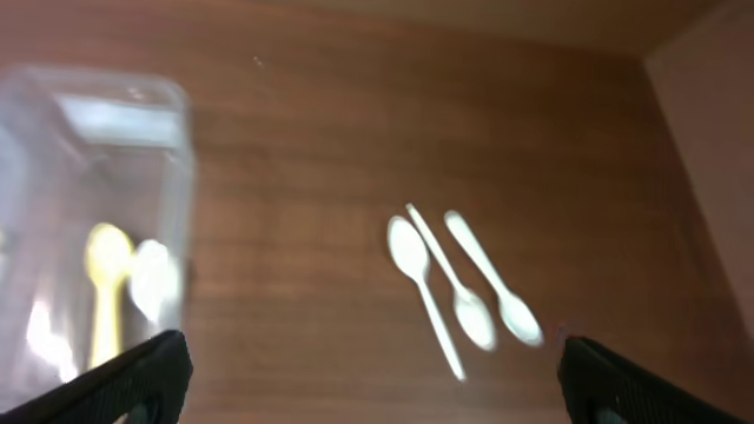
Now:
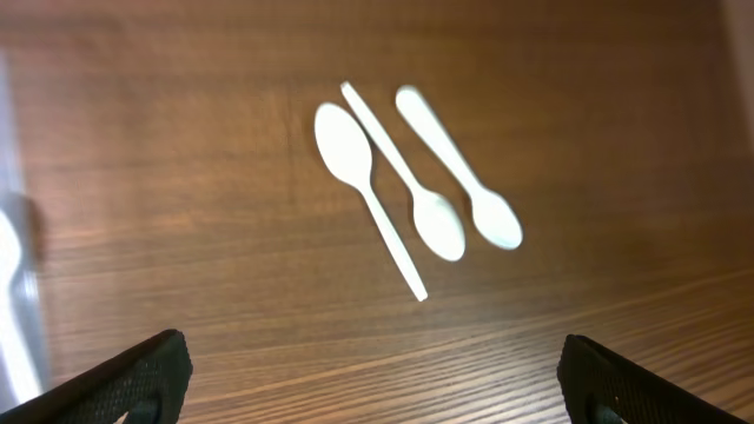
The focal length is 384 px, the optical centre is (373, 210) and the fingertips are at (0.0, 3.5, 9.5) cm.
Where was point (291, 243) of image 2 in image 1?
[362, 316]
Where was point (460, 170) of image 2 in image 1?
[491, 276]
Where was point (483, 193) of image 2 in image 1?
[509, 297]
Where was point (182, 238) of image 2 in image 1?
[283, 301]
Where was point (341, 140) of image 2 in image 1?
[406, 244]
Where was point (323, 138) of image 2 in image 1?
[393, 241]
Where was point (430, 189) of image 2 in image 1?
[468, 288]
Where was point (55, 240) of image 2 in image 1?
[199, 290]
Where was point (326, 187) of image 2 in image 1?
[391, 277]
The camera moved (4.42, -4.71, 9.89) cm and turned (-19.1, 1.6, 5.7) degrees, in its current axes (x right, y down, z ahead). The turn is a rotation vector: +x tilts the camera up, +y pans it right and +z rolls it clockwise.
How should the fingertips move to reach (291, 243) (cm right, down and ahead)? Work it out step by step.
In image 1: (362, 316)
Lens distortion: small
With the camera's turn undone = (362, 316) rotated by (19.1, -1.6, -5.7) degrees = (356, 187)
Shift in x = 356 - 291 = 65 px
Pixels from centre = 356 - 373 = -17 px
Depth = (focal length * move right - pixels from centre * move ahead) / shift = (384 * 4.42 - (-17) * 9.89) / 65 = (1697.28 - (-168.13)) / 65 = 1865.41 / 65 = 28.7 cm
Right of the camera = (x - centre x) * depth / focal length = (291 - 373) * 28.7 / 384 = -6.1 cm
Down from the camera = (y - centre y) * depth / focal length = (243 - 210) * 28.7 / 384 = 2.5 cm
Offset = (right, down, depth) - fingertips = (-6.1, 2.5, 28.7) - (0.0, 3.5, 9.5) = (-6.1, -1.0, 19.2) cm
Would the fingertips close on that exact spot? no
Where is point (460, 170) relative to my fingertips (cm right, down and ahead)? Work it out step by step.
In image 1: (491, 276)
Lens distortion: small
With the camera's turn undone = (491, 276) rotated by (19.1, -1.6, -5.7) degrees = (479, 135)
Shift in y = 135 - 170 = -35 px
Pixels from centre = 135 - 210 = -75 px
Depth = (focal length * move down - pixels from centre * move ahead) / shift = (384 * (-4.71) - (-75) * 9.89) / (-35) = (-1808.64 - (-741.75)) / (-35) = -1066.89 / (-35) = 30.5 cm
Right of the camera = (x - centre x) * depth / focal length = (460 - 373) * 30.5 / 384 = 6.9 cm
Down from the camera = (y - centre y) * depth / focal length = (170 - 210) * 30.5 / 384 = -3.2 cm
Offset = (right, down, depth) - fingertips = (6.9, -3.2, 30.5) - (0.0, 3.5, 9.5) = (6.9, -6.7, 21.0) cm
Would the fingertips close on that exact spot? no
